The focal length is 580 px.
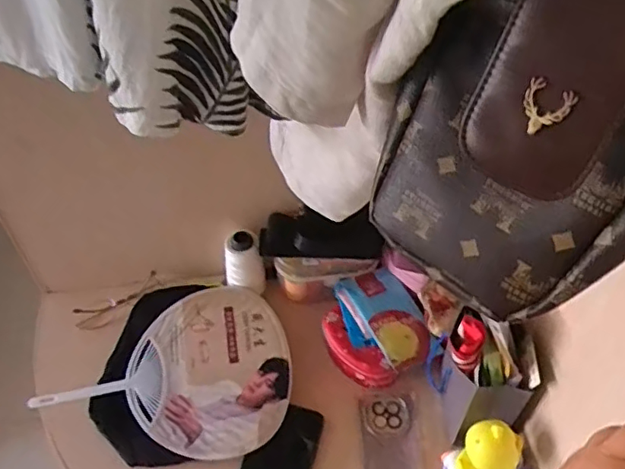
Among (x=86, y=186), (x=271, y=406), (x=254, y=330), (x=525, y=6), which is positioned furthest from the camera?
(x=86, y=186)

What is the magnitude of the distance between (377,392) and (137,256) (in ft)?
1.69

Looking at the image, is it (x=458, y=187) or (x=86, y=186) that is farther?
(x=86, y=186)

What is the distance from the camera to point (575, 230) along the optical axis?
0.906ft

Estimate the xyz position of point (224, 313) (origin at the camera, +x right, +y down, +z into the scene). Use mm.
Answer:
(-117, 105, 776)

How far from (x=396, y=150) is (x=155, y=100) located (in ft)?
0.57

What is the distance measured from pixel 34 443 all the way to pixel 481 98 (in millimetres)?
1706

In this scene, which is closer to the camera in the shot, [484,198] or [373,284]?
[484,198]

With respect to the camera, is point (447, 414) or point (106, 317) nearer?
point (447, 414)

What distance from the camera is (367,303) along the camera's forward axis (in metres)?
0.76

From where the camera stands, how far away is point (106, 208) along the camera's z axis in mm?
957

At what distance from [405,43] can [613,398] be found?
1.219 feet

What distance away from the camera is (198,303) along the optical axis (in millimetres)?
784

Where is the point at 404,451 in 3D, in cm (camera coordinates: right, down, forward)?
(11.0, 25.9, 69.7)

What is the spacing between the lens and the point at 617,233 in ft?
0.88

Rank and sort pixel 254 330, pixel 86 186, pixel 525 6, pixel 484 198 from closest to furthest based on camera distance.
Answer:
pixel 525 6, pixel 484 198, pixel 254 330, pixel 86 186

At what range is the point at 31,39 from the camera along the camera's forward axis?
0.47 metres

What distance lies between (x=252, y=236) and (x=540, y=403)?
1.311 feet

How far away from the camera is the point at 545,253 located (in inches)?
11.27

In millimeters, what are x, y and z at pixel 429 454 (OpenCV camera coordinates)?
(140, 263, 696)

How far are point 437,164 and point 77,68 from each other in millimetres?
289

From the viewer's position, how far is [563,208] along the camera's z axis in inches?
10.96

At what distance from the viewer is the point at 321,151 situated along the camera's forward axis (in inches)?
18.07
